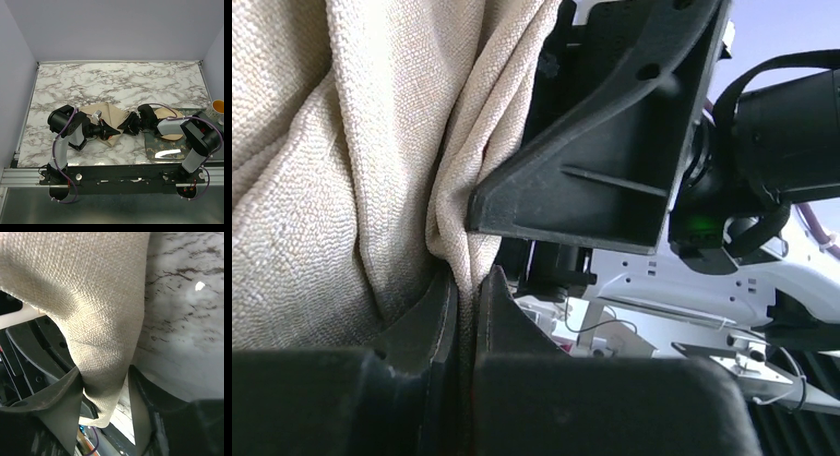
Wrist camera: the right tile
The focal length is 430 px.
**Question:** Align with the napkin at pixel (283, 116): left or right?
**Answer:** left

